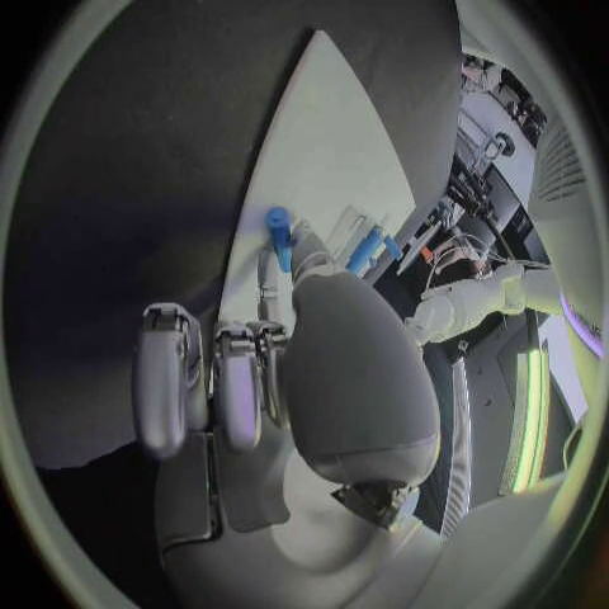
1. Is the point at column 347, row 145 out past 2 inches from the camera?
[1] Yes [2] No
[1] Yes
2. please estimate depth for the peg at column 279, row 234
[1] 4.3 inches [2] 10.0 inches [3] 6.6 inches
[1] 4.3 inches
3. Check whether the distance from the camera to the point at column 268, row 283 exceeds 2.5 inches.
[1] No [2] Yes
[2] Yes
